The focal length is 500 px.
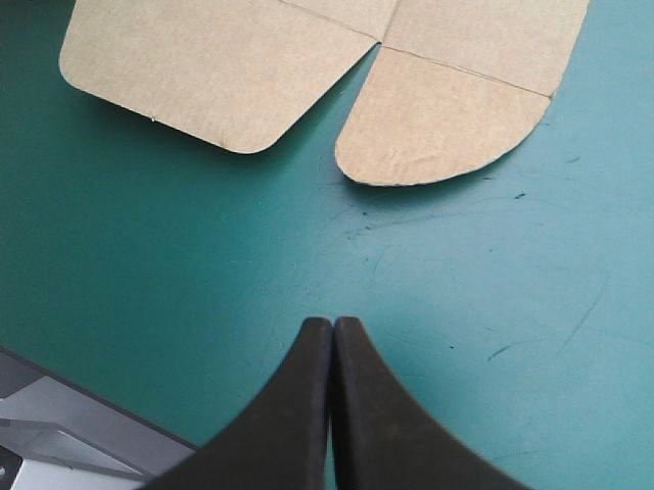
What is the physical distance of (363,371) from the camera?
0.092 metres

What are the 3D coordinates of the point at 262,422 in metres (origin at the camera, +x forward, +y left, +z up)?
(0.076, 0.010, -0.030)

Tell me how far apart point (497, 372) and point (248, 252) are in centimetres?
14.0

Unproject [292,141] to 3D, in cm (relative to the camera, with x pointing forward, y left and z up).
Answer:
(28.5, 1.9, 4.5)

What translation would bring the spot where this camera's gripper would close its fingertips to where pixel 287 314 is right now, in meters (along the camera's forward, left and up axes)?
(0.144, 0.022, -0.017)

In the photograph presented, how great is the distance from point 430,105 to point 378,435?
0.224m

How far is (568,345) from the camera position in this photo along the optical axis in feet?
0.796

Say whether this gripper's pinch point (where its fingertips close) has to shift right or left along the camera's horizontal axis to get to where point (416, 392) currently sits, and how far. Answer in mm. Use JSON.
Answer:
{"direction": "right", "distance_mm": 43}

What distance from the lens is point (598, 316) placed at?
24.3 cm

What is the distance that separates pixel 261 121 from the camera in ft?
0.914

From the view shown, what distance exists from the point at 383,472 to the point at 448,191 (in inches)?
8.53

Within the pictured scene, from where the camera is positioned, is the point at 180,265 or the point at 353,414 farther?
the point at 180,265

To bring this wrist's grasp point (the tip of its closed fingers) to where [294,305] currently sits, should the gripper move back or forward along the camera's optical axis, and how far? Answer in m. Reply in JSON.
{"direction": "forward", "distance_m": 0.144}

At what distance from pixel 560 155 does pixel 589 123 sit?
0.074 feet

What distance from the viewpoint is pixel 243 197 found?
28.3 cm

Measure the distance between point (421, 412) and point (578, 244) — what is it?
0.204 meters

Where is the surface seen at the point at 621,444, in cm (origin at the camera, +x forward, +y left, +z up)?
(23.1, -13.4, -10.2)

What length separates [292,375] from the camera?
0.091 m

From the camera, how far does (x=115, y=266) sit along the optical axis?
28.6 centimetres

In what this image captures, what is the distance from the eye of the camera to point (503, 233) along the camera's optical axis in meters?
0.258

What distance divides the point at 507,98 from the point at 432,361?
0.467 ft

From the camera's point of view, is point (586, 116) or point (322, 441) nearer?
point (322, 441)

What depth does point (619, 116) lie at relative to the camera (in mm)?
260

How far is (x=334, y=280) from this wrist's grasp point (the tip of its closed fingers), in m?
0.144

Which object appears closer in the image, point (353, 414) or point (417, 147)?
point (353, 414)
